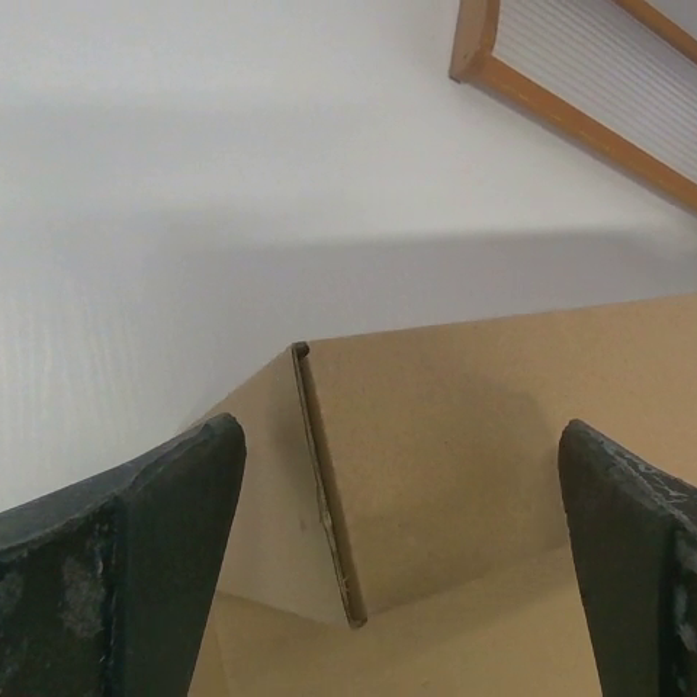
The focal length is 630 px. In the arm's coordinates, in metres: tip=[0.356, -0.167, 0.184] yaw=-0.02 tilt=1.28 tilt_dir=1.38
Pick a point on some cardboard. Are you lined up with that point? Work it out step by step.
Cardboard: at (401, 421)
Going straight down, the gripper lands at: (397, 425)
Offset right in the image ≈ -0.009 m
Offset up in the image ≈ -0.003 m
Image right, in the arm's axes = (cos(yaw), sin(yaw)) = (cos(-0.02), sin(-0.02)) = (1.000, -0.020)
Image up, in the arm's axes = (-sin(yaw), cos(yaw)) = (0.020, 1.000)
Move = offset right · image right + offset up · image up = -0.009 · (1.000, -0.020) + (-0.003) · (0.020, 1.000) = (-0.009, -0.003) m
Target = tip + move = (0.356, -0.167) + (-0.009, -0.003) = (0.347, -0.170) m
Distance to move = √((-0.009)² + (-0.003)²) = 0.009 m
Lined up (within 0.02 m)? 0.009 < 0.02, so yes
